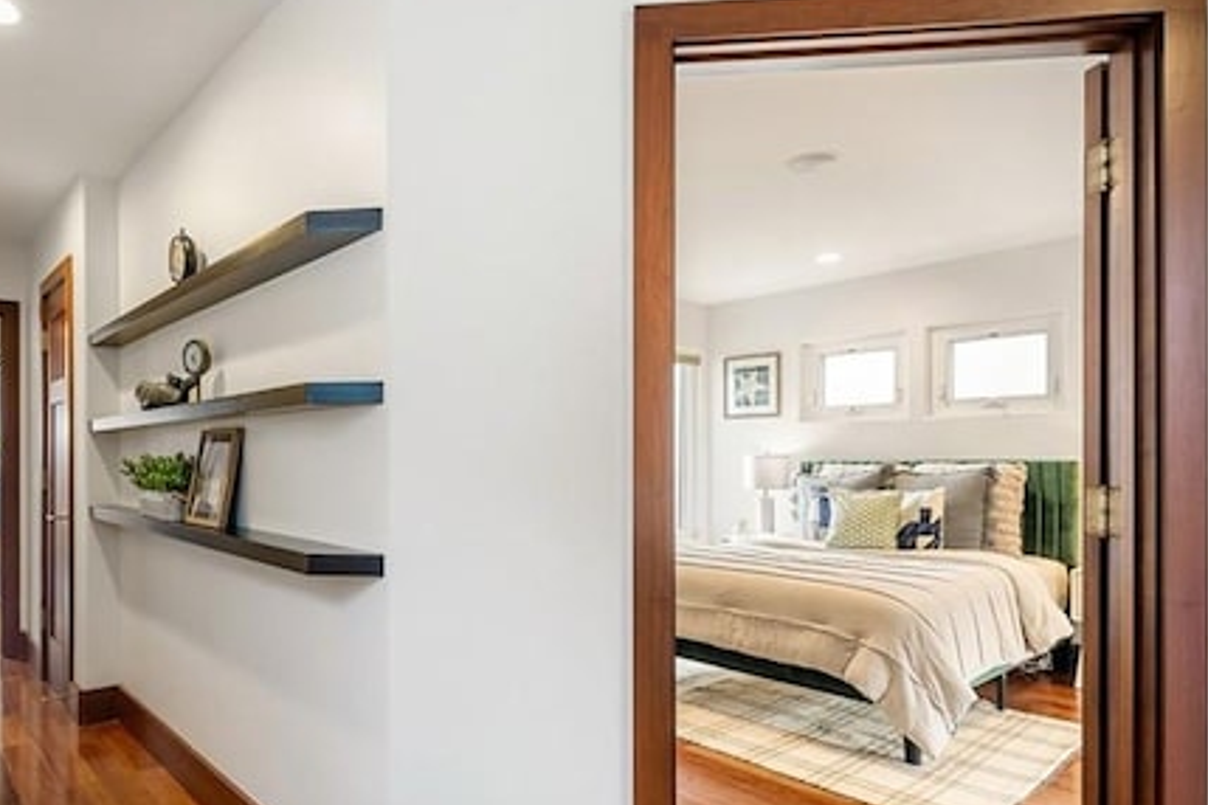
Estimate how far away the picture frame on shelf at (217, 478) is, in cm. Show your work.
Edges: (220, 426), (210, 529)
Actual span ≈ 31.8 cm
Span in pixels = √((220 - 210)² + (529 - 426)²) = 103 px
Focal length ≈ 810 px
Depth = focal length · actual span / span in pixels = 810 · 31.8 / 103 = 250.1 cm
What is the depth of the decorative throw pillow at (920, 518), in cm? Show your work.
Edges: (920, 490), (920, 550)
Actual span ≈ 33.1 cm
Span in pixels = 550 - 490 = 60 px
Depth = focal length · actual span / span in pixels = 810 · 33.1 / 60 = 446.9 cm
